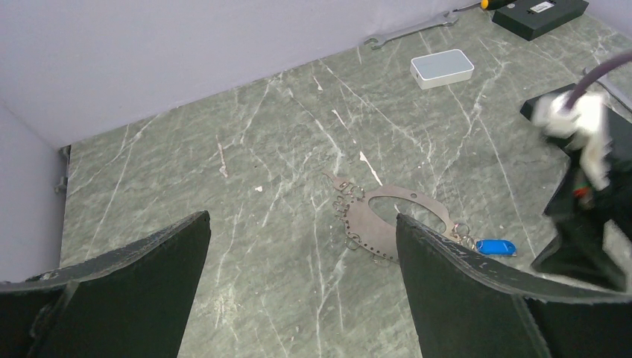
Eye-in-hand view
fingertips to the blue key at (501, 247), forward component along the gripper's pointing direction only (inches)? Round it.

Estimated 5 inches.

